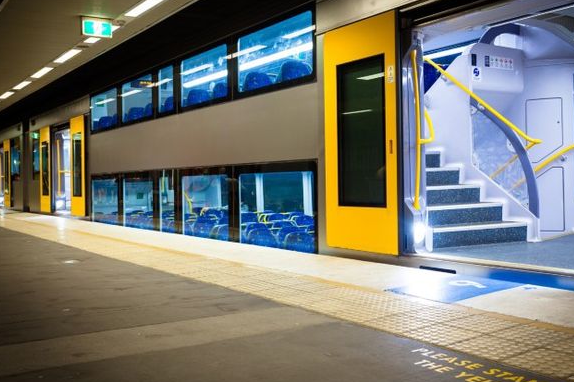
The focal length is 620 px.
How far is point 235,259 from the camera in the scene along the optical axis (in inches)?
310

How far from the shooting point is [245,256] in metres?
8.14

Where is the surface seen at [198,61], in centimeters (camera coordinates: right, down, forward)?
(-161, -236, 1120)

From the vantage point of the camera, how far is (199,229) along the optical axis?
37.2 feet

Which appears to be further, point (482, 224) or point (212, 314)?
point (482, 224)

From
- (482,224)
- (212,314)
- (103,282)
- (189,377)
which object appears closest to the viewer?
(189,377)

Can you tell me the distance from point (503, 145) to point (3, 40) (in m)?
9.13

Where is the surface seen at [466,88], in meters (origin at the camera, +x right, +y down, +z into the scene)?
(2.49, -1.42, 8.48)

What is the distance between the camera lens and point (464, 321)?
4.31 meters

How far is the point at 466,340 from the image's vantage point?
3.84 m

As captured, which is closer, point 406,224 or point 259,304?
point 259,304

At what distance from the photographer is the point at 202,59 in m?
11.1

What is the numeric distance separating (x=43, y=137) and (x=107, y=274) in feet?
50.3

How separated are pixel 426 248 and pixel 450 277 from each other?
1.08 m

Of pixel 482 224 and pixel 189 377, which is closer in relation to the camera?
pixel 189 377

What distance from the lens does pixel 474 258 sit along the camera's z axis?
6330mm

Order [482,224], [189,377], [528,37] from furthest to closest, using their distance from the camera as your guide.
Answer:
[528,37], [482,224], [189,377]

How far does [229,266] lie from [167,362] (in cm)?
369

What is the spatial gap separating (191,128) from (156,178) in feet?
6.45

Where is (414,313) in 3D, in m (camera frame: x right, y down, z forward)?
(0.95, 0.91, 4.59)

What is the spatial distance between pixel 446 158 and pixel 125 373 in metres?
6.74

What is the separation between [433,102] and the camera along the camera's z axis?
929 cm

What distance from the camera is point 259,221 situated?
9.68 m
